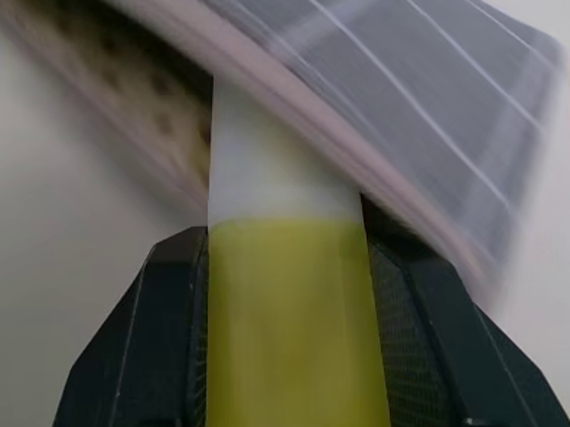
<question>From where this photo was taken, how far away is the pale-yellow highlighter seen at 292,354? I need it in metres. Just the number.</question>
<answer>0.079</answer>
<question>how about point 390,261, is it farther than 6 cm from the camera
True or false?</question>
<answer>True.</answer>
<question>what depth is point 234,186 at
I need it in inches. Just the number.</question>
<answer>3.6</answer>
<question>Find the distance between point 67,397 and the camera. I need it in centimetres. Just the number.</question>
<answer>6.0</answer>
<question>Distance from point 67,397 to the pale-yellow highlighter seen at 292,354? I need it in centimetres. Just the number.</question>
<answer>3.1</answer>
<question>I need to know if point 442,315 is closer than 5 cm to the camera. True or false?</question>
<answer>False.</answer>
